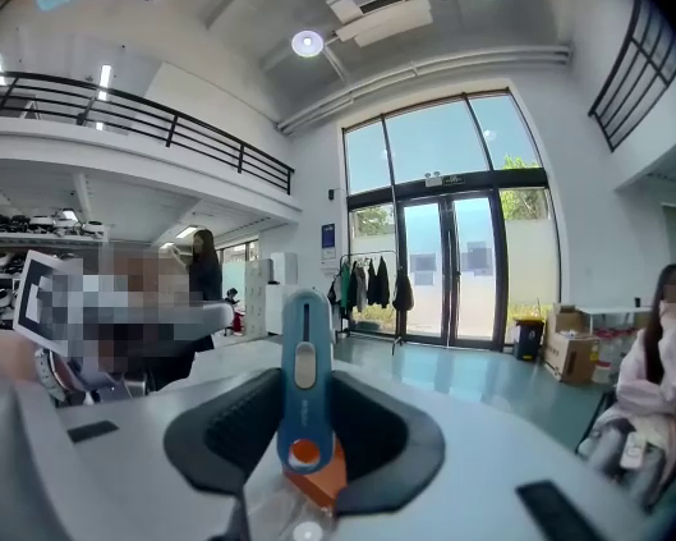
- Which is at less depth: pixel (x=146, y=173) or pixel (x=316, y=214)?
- Pixel (x=146, y=173).
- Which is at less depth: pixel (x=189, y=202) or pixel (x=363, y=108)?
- Pixel (x=189, y=202).
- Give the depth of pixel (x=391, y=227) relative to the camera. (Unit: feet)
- 10.9 feet.
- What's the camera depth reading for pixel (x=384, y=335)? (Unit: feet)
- 11.1 feet.
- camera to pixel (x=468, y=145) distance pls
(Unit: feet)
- 8.7 feet.
